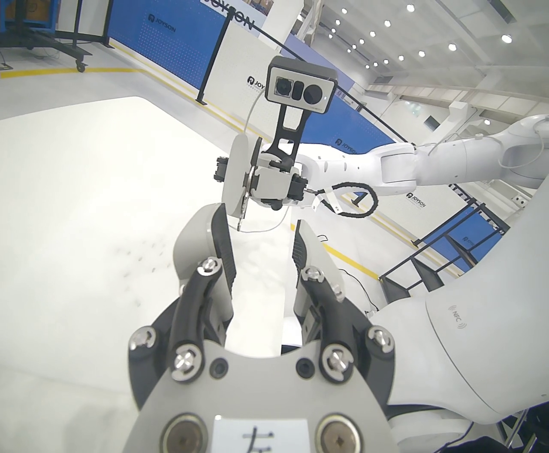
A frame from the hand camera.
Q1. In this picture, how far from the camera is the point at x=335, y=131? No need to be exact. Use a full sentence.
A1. The estimated depth of the point at x=335, y=131 from the camera is 9 ft.

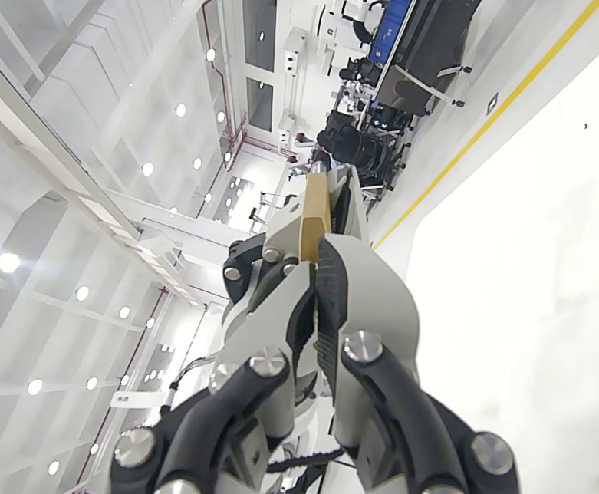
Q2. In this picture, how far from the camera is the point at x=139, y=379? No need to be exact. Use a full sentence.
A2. The estimated depth of the point at x=139, y=379 from the camera is 23 ft.

